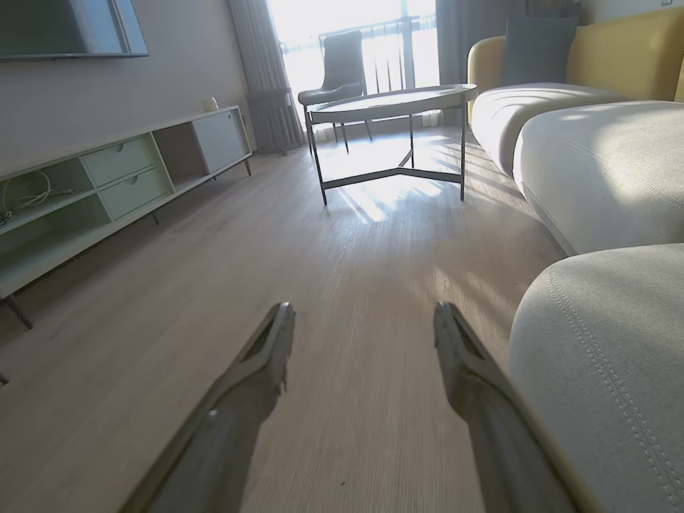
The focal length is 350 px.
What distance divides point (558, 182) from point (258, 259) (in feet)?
3.629

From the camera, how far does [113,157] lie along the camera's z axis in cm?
165.8

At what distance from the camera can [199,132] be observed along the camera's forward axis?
2.243 metres

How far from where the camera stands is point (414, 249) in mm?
1289

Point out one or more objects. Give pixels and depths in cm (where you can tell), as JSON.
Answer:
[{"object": "round metal-legged coffee table", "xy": [398, 100]}, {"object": "low TV cabinet", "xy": [70, 199], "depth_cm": 148.0}, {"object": "long grey-and-yellow sofa", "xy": [632, 157], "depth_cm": 70.9}]

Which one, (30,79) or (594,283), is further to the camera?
(30,79)

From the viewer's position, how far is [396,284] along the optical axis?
1098 millimetres

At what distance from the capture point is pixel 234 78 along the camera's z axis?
3674 mm

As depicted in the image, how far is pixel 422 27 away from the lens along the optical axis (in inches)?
142.18

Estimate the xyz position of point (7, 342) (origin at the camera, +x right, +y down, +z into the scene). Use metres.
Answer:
(-1.171, 0.301, 1.256)

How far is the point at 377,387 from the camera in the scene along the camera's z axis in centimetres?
75.3

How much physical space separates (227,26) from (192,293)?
3.450 m

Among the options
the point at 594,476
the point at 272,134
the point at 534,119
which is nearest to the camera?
the point at 594,476

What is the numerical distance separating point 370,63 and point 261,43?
1164 mm

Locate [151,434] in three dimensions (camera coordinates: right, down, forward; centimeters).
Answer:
(-40.4, 37.8, 76.3)

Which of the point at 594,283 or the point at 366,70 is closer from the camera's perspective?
the point at 594,283

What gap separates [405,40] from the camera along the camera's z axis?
3.690 m

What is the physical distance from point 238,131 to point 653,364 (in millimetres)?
2882
